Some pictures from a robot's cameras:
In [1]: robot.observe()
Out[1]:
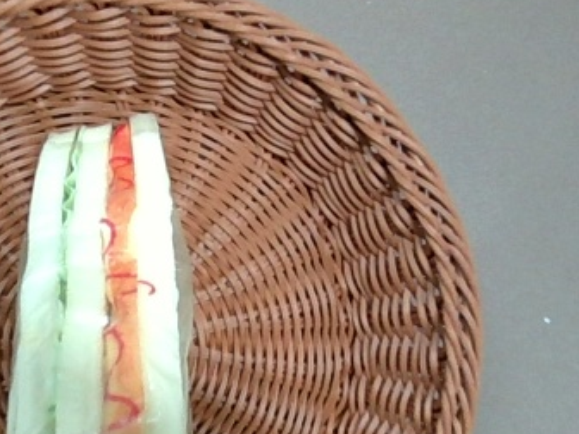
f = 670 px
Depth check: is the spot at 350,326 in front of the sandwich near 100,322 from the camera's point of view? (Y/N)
N.
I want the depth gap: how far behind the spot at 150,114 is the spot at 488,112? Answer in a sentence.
Depth difference is 7.0 centimetres.
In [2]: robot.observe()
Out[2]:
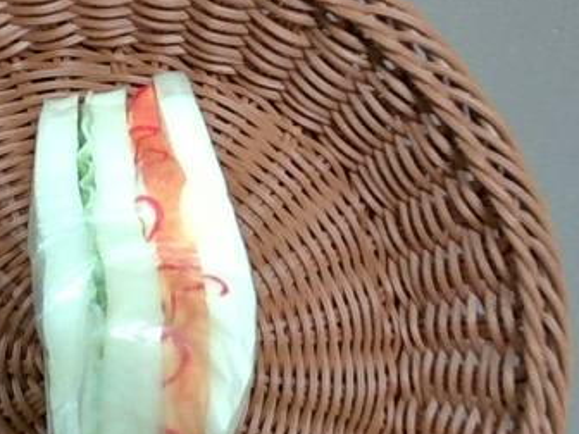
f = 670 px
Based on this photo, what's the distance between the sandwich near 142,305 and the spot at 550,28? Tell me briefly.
Just about 21.4 centimetres.
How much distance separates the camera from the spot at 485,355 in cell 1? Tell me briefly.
About 33.7 centimetres.
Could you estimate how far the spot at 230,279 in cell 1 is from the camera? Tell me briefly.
Maybe 29.0 centimetres.
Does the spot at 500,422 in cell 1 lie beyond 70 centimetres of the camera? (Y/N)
N.
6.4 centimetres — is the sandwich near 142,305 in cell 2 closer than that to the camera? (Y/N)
N.
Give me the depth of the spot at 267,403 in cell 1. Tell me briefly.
Somewhere near 29.6 centimetres.
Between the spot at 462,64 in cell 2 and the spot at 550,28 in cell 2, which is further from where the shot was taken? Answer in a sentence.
The spot at 550,28 in cell 2 is the farther one.
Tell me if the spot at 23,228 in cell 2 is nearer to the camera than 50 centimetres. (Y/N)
Y.
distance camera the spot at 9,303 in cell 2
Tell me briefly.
About 22.2 centimetres.
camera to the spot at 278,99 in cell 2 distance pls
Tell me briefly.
Roughly 24.0 centimetres.
